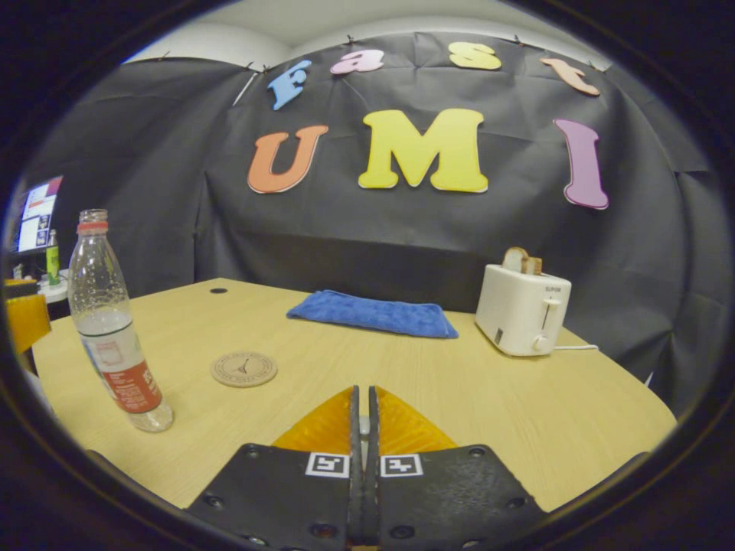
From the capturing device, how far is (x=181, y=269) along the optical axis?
83.4 centimetres

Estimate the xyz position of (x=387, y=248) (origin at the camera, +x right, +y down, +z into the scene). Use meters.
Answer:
(0.052, -0.082, 0.641)

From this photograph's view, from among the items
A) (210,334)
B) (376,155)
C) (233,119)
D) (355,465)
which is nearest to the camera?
(355,465)

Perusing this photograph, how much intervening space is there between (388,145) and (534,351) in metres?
0.698

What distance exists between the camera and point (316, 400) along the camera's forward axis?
0.792 ft

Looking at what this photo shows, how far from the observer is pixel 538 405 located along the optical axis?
8.44 inches

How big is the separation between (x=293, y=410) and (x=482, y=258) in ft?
1.802

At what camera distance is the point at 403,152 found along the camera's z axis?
0.608 meters

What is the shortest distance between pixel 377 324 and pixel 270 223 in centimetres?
52.9

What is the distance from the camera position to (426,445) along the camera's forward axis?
0.076 meters

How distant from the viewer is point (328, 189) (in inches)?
27.21

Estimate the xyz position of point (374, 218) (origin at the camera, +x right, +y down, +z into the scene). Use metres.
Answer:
(0.018, -0.178, 0.651)

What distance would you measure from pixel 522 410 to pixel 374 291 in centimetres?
51.5

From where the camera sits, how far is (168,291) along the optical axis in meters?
0.574

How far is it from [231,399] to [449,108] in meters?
0.891

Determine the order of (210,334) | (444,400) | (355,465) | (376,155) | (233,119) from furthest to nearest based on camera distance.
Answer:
1. (233,119)
2. (376,155)
3. (210,334)
4. (444,400)
5. (355,465)

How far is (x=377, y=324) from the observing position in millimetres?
487

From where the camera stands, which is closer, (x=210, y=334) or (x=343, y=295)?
(x=210, y=334)

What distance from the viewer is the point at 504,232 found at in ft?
1.734

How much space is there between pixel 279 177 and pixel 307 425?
850mm

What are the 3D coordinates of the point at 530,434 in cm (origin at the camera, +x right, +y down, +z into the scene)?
(18.2, 19.8, 16.4)

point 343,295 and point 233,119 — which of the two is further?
point 233,119

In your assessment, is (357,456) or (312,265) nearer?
(357,456)
